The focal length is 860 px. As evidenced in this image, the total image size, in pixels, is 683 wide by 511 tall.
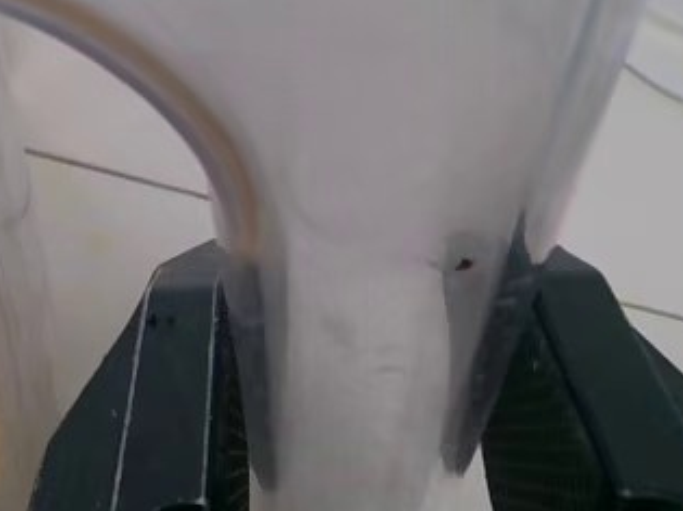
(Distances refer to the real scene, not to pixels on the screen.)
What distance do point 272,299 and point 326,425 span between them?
13 mm

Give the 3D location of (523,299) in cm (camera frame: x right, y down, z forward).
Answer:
(1.5, 0.4, 7.4)

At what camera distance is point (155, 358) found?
0.069 metres

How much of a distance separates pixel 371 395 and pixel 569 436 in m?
0.017

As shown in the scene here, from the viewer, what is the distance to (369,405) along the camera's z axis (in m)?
0.076

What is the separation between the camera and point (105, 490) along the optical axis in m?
0.060

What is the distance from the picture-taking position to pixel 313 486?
0.084m

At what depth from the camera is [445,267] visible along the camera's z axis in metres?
0.070

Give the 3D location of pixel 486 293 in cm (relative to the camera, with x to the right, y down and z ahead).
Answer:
(1.2, 0.3, 7.2)

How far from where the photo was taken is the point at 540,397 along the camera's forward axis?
2.81 inches

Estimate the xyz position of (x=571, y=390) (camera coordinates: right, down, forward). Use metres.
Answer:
(0.018, 0.010, 0.068)

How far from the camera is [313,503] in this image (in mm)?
85

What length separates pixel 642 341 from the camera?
74mm

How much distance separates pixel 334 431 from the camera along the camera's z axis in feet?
0.258
